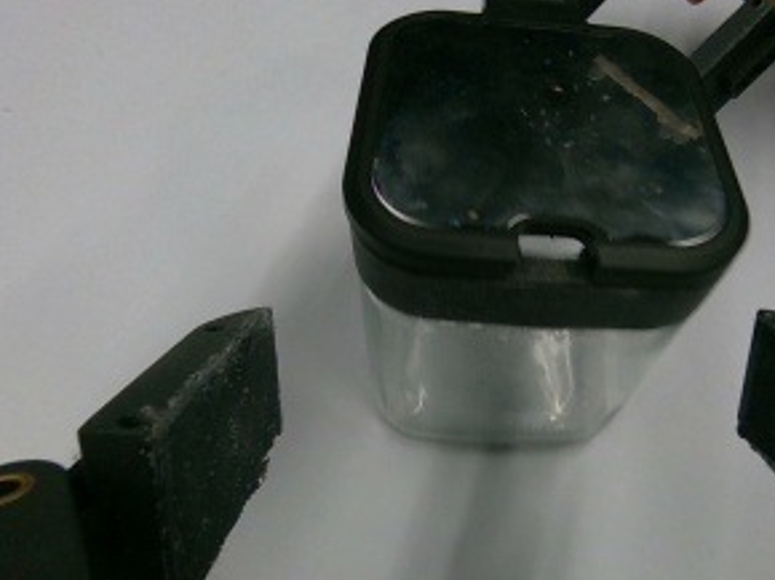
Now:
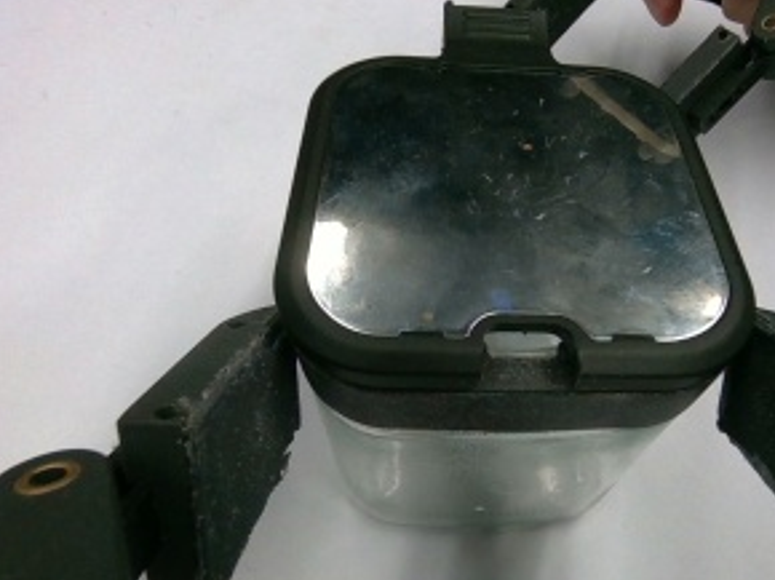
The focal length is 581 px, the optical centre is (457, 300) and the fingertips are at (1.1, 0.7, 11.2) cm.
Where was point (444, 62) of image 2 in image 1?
[486, 17]
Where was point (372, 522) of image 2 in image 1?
[400, 437]
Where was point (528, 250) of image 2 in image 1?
[557, 169]
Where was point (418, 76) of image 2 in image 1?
[464, 28]
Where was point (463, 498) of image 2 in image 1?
[486, 407]
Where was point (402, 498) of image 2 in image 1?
[430, 411]
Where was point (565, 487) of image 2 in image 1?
[575, 407]
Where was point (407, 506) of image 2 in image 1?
[435, 416]
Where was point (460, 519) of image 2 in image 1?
[481, 435]
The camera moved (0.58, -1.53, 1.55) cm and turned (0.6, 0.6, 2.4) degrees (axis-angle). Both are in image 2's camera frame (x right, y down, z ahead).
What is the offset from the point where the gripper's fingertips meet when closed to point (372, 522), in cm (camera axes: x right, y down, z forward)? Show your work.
In image 1: (400, 437)
Lens distortion: small
Corrected for the turn = (400, 437) rotated by (-0.6, -0.6, -2.4) degrees = (400, 446)
Shift in y = 446 - 522 = -76 px
Pixels from centre = 446 - 300 = 146 px
Depth = (focal length × move down - pixels from centre × move ahead) / shift = (581 × (-1.53) - 146 × 1.55) / (-76) = (-888.93 - 226.3) / (-76) = -1115.23 / (-76) = 14.7 cm
Right of the camera = (x - centre x) × depth / focal length = (372 - 457) × 14.7 / 581 = -2.2 cm
Down from the camera = (y - centre y) × depth / focal length = (522 - 300) × 14.7 / 581 = 5.6 cm
From the fingertips = (right, down, depth) - fingertips = (-2.2, 5.6, 14.7) - (1.1, 0.7, 11.2) = (-3.3, 4.9, 3.5) cm
Between the fingers? no
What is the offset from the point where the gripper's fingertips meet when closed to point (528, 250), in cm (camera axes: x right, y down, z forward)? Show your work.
In image 1: (557, 169)
Lens distortion: small
Corrected for the turn = (557, 169) rotated by (-0.6, -0.6, -2.4) degrees = (545, 172)
Shift in y = 172 - 250 = -78 px
Pixels from centre = 172 - 300 = -128 px
Depth = (focal length × move down - pixels from centre × move ahead) / shift = (581 × (-1.53) - (-128) × 1.55) / (-78) = (-888.93 - (-198.4)) / (-78) = -690.53 / (-78) = 8.9 cm
Right of the camera = (x - centre x) × depth / focal length = (528 - 457) × 8.9 / 581 = 1.1 cm
Down from the camera = (y - centre y) × depth / focal length = (250 - 300) × 8.9 / 581 = -0.8 cm
From the fingertips = (right, down, depth) - fingertips = (1.1, -0.8, 8.9) - (1.1, 0.7, 11.2) = (0.0, -1.5, -2.3) cm
Between the fingers? no
